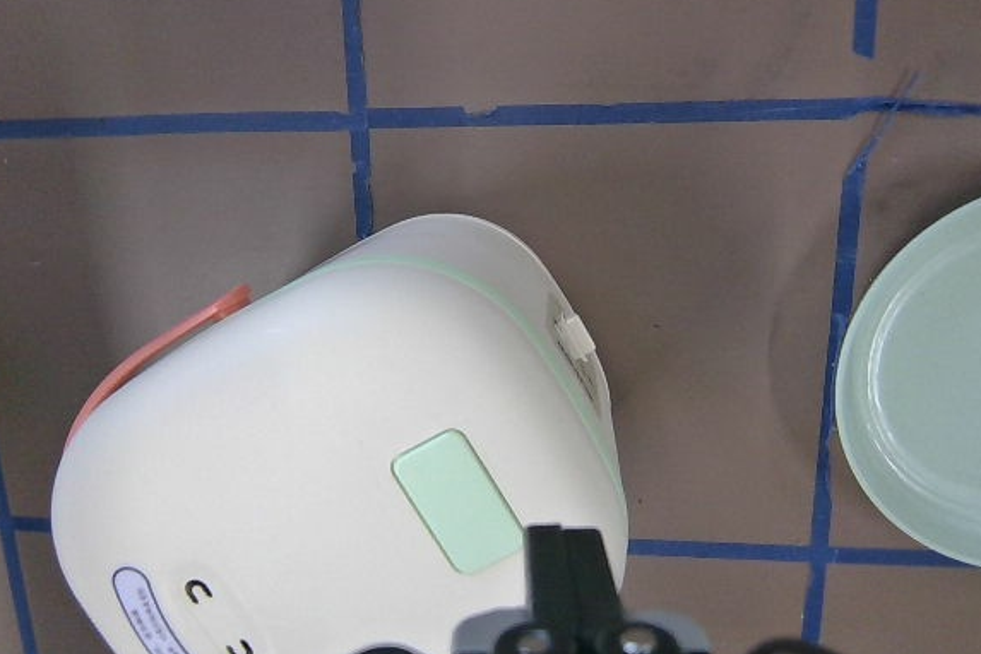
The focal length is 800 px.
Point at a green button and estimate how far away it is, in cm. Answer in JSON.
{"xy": [444, 478], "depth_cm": 24.2}
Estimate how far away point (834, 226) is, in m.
0.393
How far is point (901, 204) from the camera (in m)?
0.387
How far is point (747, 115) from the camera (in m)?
0.384
